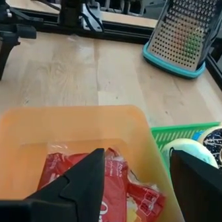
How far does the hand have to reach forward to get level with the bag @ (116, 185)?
approximately 9.7 cm
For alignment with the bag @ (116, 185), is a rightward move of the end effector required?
no
